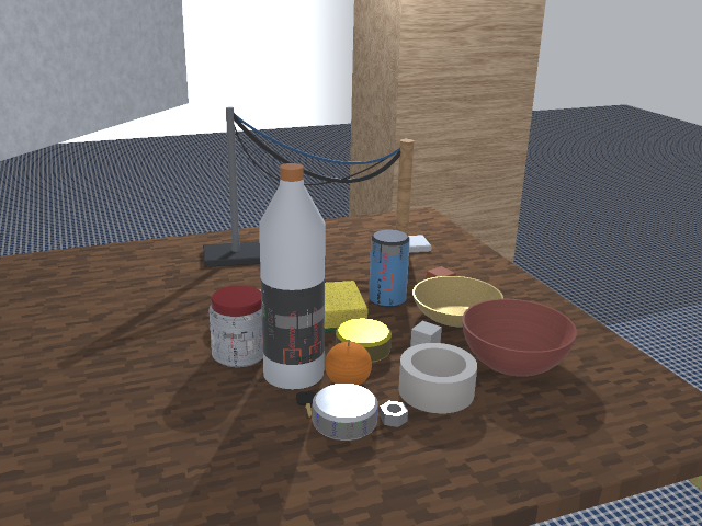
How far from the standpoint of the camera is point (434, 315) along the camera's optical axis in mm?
1160

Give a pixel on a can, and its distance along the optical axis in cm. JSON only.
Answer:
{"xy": [388, 267], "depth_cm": 121.8}

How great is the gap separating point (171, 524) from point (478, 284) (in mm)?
687

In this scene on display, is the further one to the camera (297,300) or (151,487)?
(297,300)

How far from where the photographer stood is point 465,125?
7.128 feet

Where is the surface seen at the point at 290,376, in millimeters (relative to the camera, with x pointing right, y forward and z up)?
(-85, 1006, -158)

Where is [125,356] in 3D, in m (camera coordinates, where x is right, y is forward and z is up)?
(-0.340, 1.083, -0.141)

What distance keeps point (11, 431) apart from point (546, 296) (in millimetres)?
892

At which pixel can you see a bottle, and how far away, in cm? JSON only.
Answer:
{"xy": [292, 284], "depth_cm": 94.9}

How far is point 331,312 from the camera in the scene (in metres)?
1.154

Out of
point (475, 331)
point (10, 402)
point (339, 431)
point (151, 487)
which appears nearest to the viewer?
point (151, 487)

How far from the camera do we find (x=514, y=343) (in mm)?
1133

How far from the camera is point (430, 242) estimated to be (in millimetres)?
1532

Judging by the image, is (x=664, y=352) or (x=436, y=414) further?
(x=664, y=352)

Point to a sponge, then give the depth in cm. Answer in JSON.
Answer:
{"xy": [342, 304], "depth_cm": 117.7}

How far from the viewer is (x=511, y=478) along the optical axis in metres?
0.856

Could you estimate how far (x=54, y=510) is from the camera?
0.787m

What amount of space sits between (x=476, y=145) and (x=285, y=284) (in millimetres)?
1403

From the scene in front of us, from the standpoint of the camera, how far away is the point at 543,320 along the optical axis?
1125 mm

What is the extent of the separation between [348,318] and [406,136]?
106.8 cm
